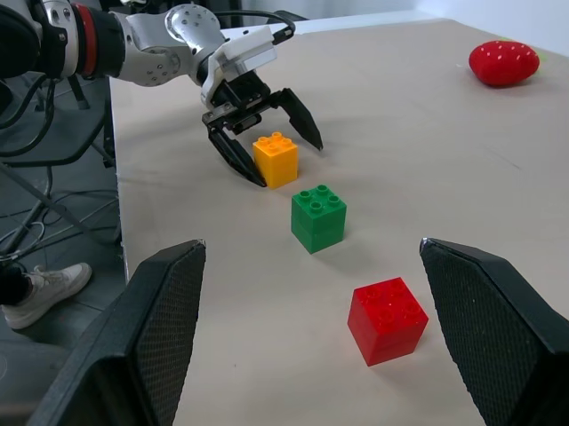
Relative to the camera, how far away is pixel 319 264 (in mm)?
266

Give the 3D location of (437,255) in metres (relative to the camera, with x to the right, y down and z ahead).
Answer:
(0.040, 0.011, 0.091)

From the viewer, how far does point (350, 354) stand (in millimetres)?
211

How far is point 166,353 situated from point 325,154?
1.096ft

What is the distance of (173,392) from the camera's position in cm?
7.3

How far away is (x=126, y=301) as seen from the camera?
0.066m

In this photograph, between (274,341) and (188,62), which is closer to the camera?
(274,341)

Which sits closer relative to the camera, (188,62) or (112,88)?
(188,62)

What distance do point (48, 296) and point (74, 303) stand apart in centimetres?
8.0

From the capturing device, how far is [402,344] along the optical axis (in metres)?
0.198

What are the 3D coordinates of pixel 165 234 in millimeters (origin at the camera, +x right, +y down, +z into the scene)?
(-96, 19, 292)

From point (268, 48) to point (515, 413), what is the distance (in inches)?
11.89

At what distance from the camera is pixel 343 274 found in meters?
0.258

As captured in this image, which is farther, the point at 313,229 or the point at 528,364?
the point at 313,229

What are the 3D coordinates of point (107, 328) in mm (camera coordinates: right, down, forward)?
(-30, 20, 61)

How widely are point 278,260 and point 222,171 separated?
0.440ft

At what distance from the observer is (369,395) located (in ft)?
0.631

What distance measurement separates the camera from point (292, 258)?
270mm

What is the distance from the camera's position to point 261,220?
30.4cm

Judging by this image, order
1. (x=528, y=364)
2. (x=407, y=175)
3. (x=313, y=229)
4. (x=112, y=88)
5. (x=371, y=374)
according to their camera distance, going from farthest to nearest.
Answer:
(x=112, y=88) → (x=407, y=175) → (x=313, y=229) → (x=371, y=374) → (x=528, y=364)

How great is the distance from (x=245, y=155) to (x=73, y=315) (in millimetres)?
1082

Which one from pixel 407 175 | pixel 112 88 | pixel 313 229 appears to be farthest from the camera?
pixel 112 88

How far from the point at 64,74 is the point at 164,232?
165 mm
